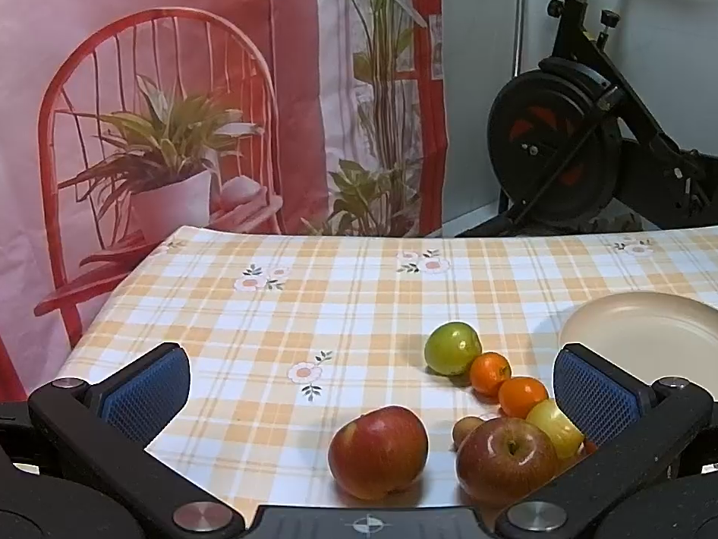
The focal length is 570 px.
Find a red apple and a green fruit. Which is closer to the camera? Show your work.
Red apple: at (379, 453), depth: about 33.8 cm
Green fruit: at (451, 348), depth: about 45.7 cm
Compare the depths: 33.8 < 45.7
Answer: red apple
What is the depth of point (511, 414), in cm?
40.7
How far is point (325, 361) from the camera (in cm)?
50.0
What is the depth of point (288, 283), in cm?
63.2
